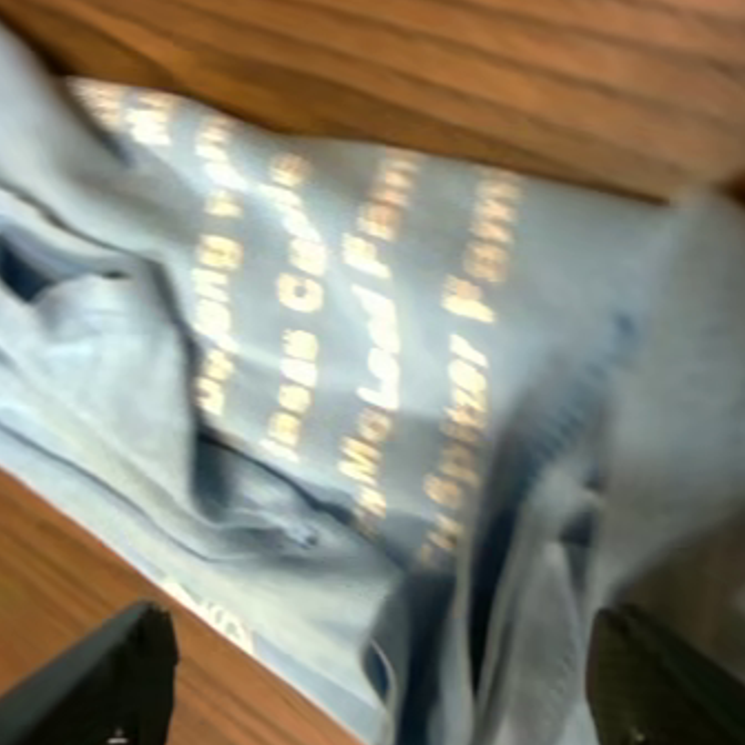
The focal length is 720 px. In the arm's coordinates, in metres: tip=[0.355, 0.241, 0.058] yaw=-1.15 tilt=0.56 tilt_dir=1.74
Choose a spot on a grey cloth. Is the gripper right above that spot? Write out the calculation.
Grey cloth: pixel (437, 400)
Going straight down, the gripper lands at: (508, 507)
Error right in the picture ≈ -0.020 m
Error up in the picture ≈ 0.014 m
Picture right, in the arm's axes = (cos(yaw), sin(yaw)) = (cos(-1.15), sin(-1.15)) = (0.408, -0.913)
Picture up, in the arm's axes = (-sin(yaw), cos(yaw)) = (0.913, 0.408)
Move = error right · picture right + error up · picture up = -0.020 · (0.408, -0.913) + 0.014 · (0.913, 0.408) = (0.005, 0.024) m
Target = tip + move = (0.355, 0.241) + (0.005, 0.024) = (0.360, 0.265) m
Distance to move = √(0.005² + 0.024²) = 0.025 m
Lined up (within 0.02 m)? 0.025 ≥ 0.02, so no
